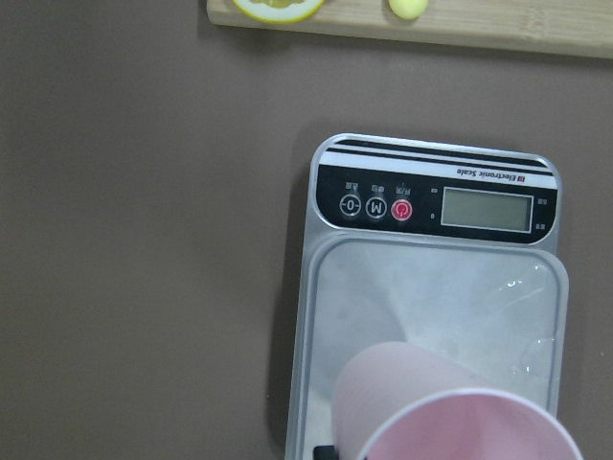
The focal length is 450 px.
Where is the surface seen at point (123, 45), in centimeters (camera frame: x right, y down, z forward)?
(-10.3, -10.4, 24.8)

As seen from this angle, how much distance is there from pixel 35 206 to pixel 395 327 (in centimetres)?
20.6

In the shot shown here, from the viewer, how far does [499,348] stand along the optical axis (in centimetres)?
23.8

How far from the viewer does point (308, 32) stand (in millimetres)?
253

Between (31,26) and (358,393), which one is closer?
(358,393)

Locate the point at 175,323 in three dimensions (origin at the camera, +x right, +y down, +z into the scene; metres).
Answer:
(-0.075, 0.052, 0.256)

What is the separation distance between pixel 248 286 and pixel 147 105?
11.7 cm

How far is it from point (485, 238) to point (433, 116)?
79 mm

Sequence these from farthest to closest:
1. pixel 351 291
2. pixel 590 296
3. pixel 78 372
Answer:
1. pixel 590 296
2. pixel 78 372
3. pixel 351 291

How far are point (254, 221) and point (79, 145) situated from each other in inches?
4.14

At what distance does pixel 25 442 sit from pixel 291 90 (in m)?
0.251

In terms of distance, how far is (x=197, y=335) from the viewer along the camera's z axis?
0.258m

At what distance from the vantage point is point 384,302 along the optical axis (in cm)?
23.0

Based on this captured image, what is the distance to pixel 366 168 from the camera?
243mm

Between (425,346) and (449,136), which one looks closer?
(425,346)

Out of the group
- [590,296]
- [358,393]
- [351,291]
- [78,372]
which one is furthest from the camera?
[590,296]

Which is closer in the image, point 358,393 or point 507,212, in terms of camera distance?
point 358,393

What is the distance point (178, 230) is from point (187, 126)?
5.9cm

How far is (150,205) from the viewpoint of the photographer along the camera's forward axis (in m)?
0.253

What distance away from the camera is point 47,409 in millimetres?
250

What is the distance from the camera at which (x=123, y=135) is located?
25.0cm

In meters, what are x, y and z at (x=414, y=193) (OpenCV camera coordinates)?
(0.059, -0.022, 0.246)

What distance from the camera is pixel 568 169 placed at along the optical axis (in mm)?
280
